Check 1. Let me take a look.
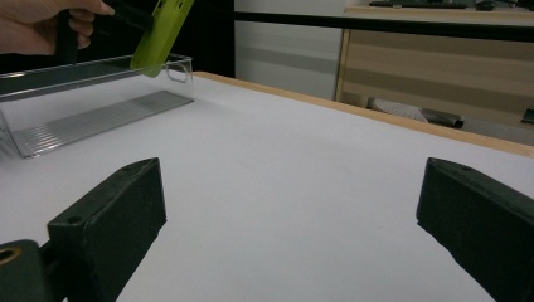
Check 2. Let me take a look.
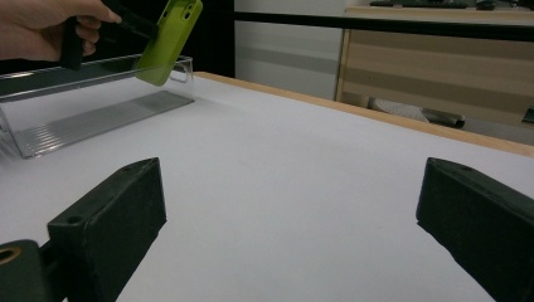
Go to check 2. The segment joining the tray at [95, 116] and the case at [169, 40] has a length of 16cm.
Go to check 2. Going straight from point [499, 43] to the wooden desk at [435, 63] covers 22cm.
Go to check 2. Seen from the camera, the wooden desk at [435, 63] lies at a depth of 123cm.
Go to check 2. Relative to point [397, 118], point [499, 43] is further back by 60cm.
